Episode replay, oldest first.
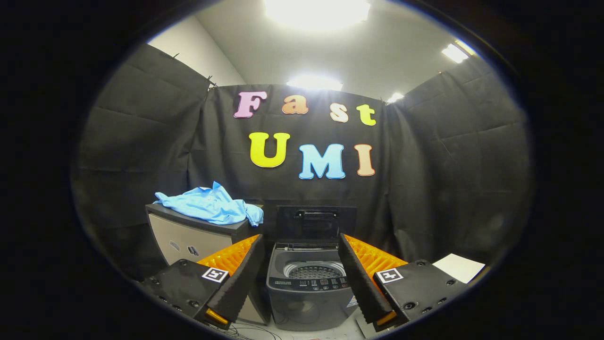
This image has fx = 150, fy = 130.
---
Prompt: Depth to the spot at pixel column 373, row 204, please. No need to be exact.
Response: approximately 117 centimetres

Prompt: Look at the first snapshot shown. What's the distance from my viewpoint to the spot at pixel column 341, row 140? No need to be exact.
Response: approximately 120 centimetres

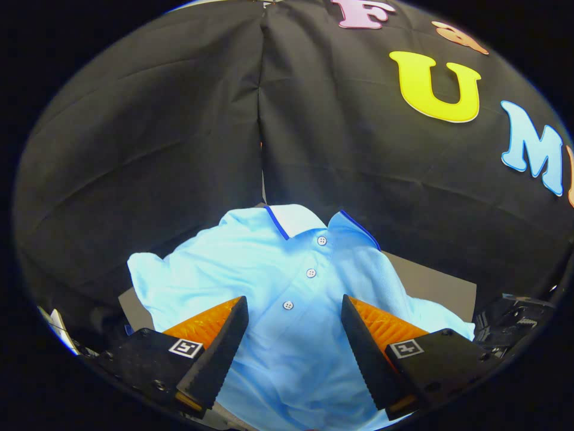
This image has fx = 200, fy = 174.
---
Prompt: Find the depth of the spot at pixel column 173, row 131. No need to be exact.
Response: approximately 48 centimetres

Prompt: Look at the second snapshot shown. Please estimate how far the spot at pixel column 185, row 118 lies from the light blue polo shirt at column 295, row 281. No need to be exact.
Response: approximately 62 centimetres

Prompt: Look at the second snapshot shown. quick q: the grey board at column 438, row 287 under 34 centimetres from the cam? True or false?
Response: true

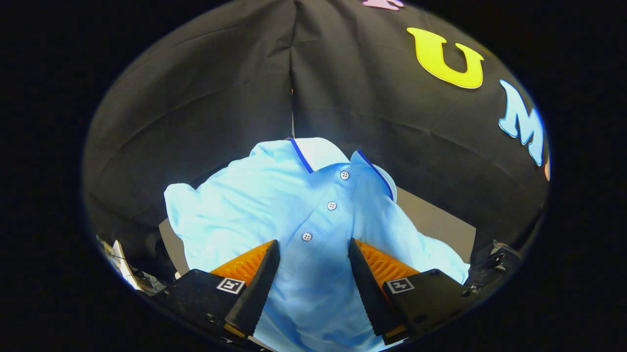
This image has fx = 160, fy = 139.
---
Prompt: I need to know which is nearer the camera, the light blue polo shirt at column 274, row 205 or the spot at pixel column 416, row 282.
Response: the spot at pixel column 416, row 282

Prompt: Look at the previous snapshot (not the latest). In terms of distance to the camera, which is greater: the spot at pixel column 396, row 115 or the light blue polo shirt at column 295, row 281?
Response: the spot at pixel column 396, row 115

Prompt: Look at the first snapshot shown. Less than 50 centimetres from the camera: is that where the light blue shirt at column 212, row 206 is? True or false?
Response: true

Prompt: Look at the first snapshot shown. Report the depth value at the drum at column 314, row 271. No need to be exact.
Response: approximately 55 centimetres

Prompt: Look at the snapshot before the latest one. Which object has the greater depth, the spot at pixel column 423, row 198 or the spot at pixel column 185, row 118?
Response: the spot at pixel column 423, row 198

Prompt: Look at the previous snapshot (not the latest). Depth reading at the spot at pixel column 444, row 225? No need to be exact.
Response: approximately 55 centimetres

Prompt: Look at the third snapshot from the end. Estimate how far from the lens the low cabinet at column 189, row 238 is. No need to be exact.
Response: approximately 31 centimetres

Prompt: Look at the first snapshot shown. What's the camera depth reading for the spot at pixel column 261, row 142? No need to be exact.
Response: approximately 114 centimetres

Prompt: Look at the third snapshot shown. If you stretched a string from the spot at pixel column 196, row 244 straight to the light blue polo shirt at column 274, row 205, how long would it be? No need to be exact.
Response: approximately 11 centimetres

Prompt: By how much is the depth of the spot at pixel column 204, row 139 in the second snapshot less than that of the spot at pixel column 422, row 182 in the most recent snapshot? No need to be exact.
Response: 9 centimetres

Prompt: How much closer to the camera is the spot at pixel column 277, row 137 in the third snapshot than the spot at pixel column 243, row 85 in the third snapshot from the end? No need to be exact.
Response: 44 centimetres

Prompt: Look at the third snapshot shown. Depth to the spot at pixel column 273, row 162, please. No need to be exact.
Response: approximately 19 centimetres

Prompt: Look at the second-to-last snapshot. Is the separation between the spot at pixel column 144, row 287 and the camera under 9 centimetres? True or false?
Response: false

